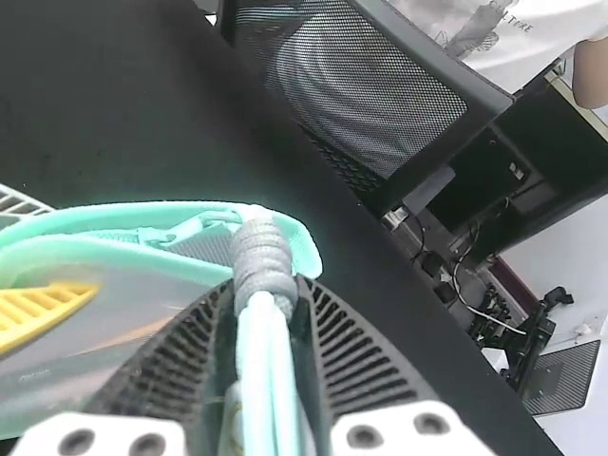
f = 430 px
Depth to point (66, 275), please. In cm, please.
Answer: 13.8 cm
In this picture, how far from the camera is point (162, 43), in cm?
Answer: 52.7 cm
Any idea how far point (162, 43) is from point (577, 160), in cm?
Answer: 109.5 cm
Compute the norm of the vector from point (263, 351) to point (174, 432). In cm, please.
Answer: 3.0 cm
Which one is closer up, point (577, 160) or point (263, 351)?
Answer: point (263, 351)
